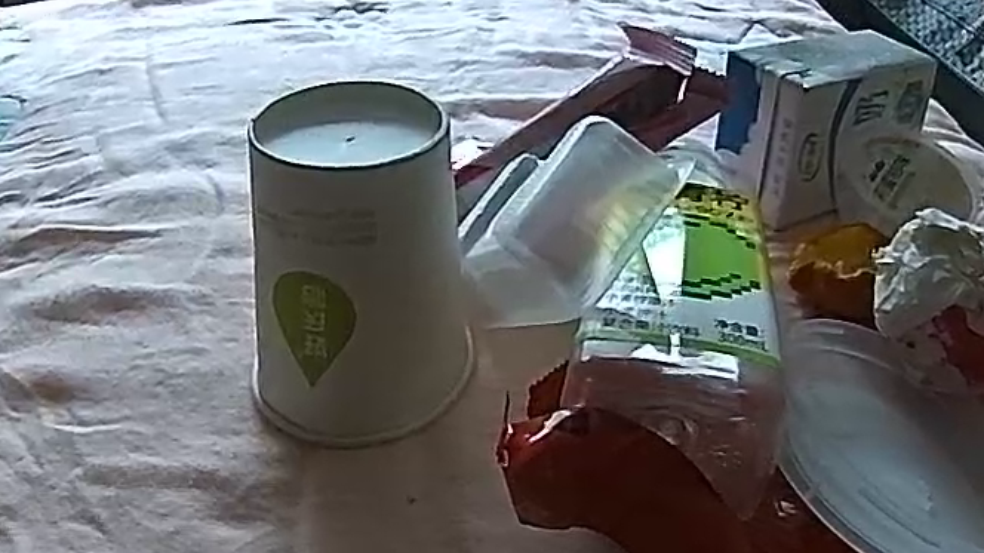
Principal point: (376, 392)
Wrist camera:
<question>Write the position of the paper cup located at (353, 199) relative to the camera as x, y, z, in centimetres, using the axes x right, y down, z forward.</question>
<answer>-0.6, -5.1, 21.9</answer>
